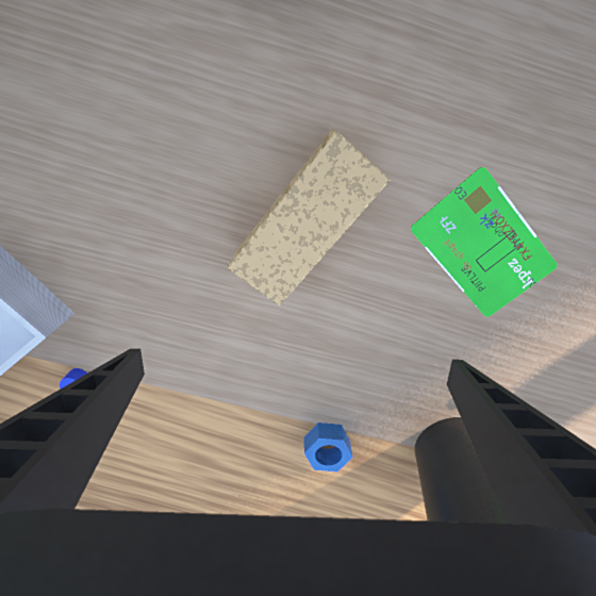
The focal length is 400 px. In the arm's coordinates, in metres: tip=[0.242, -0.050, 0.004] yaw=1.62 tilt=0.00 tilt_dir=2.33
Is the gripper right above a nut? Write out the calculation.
Nut: pixel (331, 454)
Going straight down, the gripper lands at: (298, 265)
Offset right in the picture ≈ 0.030 m
Offset up in the picture ≈ -0.165 m
Picture right, in the arm's axes = (cos(yaw), sin(yaw)) = (cos(1.62), sin(1.62)) = (-0.049, 0.999)
Picture up, in the arm's axes = (-sin(yaw), cos(yaw)) = (-0.999, -0.049)
Move = offset right * picture right + offset up * picture up = 0.030 * (-0.049, 0.999) + (-0.165) * (-0.999, -0.049) = (0.163, 0.038) m
New position = tip + move = (0.242, -0.050) + (0.163, 0.038) = (0.405, -0.012) m
Distance to move = sqrt(0.163^2 + 0.038^2) = 0.167 m
Lined up (within 0.02 m)? 0.167 >= 0.02, so no
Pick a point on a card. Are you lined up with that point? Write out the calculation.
Card: pixel (483, 243)
Going straight down, the gripper lands at: (298, 265)
Offset right in the picture ≈ 0.115 m
Offset up in the picture ≈ 0.008 m
Picture right, in the arm's axes = (cos(yaw), sin(yaw)) = (cos(1.62), sin(1.62)) = (-0.049, 0.999)
Picture up, in the arm's axes = (-sin(yaw), cos(yaw)) = (-0.999, -0.049)
Move = offset right * picture right + offset up * picture up = 0.115 * (-0.049, 0.999) + 0.008 * (-0.999, -0.049) = (-0.014, 0.114) m
New position = tip + move = (0.242, -0.050) + (-0.014, 0.114) = (0.228, 0.064) m
Distance to move = sqrt((-0.014)^2 + 0.114^2) = 0.115 m
Lined up (within 0.02 m)? 0.115 >= 0.02, so no
